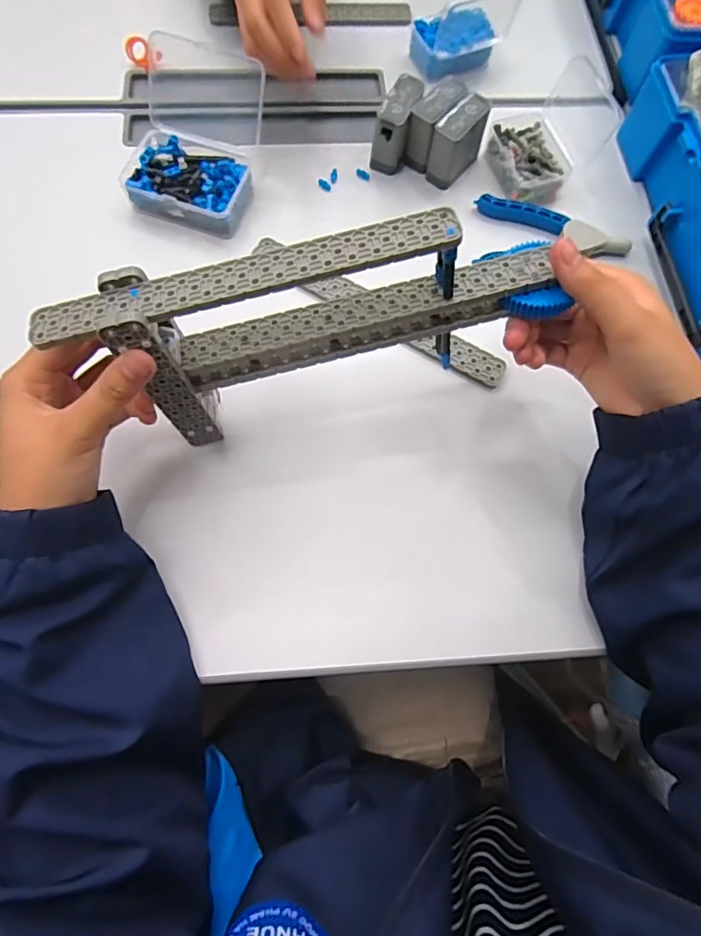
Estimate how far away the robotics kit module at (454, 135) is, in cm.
45.6
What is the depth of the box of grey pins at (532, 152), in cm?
47.2
